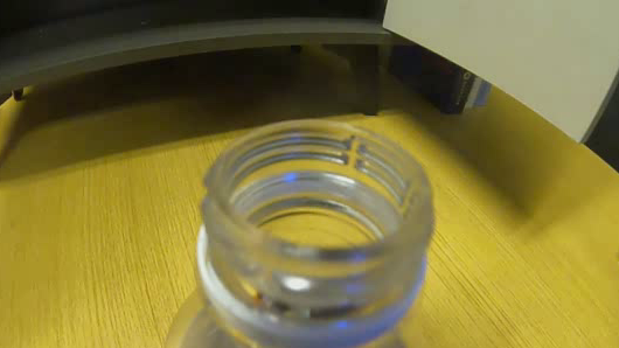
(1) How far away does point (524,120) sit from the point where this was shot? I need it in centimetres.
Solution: 47 centimetres
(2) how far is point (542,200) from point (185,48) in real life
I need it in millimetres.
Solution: 362 millimetres
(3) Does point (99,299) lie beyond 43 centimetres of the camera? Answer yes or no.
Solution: no
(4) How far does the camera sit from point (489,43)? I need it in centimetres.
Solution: 24 centimetres
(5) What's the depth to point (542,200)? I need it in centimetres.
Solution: 33 centimetres
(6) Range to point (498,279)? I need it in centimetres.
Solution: 24 centimetres
